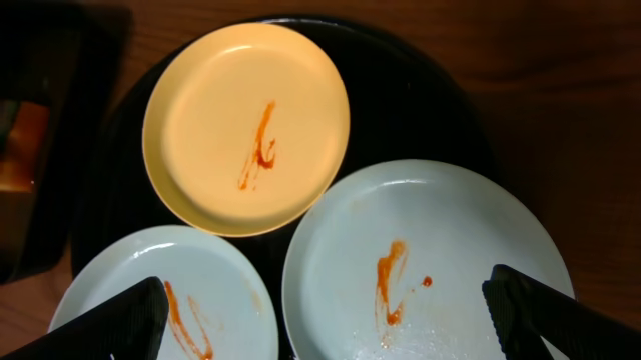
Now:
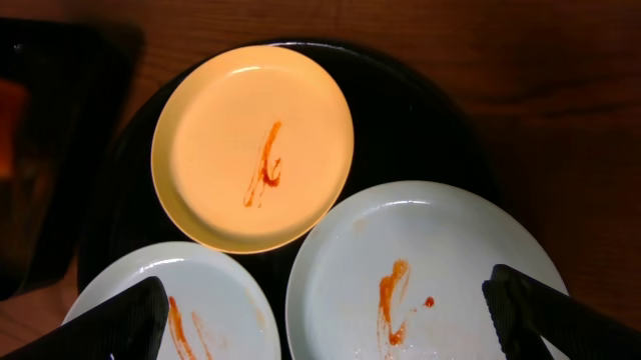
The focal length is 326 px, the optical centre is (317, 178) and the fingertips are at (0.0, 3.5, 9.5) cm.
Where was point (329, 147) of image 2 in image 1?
[325, 127]
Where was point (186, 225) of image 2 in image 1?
[180, 209]
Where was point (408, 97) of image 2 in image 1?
[405, 74]
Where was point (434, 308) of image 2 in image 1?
[431, 288]
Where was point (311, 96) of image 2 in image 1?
[306, 75]
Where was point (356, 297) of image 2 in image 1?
[353, 278]
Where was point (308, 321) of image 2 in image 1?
[306, 303]
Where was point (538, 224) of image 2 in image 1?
[538, 202]
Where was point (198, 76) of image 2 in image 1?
[189, 55]
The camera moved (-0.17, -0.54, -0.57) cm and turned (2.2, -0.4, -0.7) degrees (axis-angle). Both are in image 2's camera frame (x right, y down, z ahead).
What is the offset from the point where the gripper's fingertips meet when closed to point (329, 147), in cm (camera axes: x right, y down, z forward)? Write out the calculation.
Same point in image 1: (325, 127)
Lens distortion: small
Without the rotation = (325, 127) rotated by (-2.2, 0.4, 0.7) degrees = (328, 140)
Shift in y = 140 − 147 = -7 px, too small to triangulate
Estimated depth ≈ 28.0 cm
Right of the camera = (x − centre x) × depth ÷ focal length = (329 − 317) × 28.0 ÷ 326 = 1.0 cm
Down from the camera = (y − centre y) × depth ÷ focal length = (147 − 178) × 28.0 ÷ 326 = -2.7 cm
From the fingertips = (right, down, depth) − fingertips = (1.0, -2.7, 28.0) − (0.0, 3.5, 9.5) = (1.0, -6.2, 18.5) cm
Would closing now pinch that exact spot? no
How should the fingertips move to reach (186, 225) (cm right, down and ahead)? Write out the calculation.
Same point in image 1: (180, 209)
Lens distortion: small
Without the rotation = (180, 209) rotated by (-2.2, 0.4, 0.7) degrees = (182, 220)
Shift in y = 220 − 225 = -5 px, too small to triangulate
Estimated depth ≈ 28.2 cm
Right of the camera = (x − centre x) × depth ÷ focal length = (186 − 317) × 28.2 ÷ 326 = -11.3 cm
Down from the camera = (y − centre y) × depth ÷ focal length = (225 − 178) × 28.2 ÷ 326 = 4.1 cm
From the fingertips = (right, down, depth) − fingertips = (-11.3, 4.1, 28.2) − (0.0, 3.5, 9.5) = (-11.3, 0.6, 18.7) cm
Would closing now pinch that exact spot? no
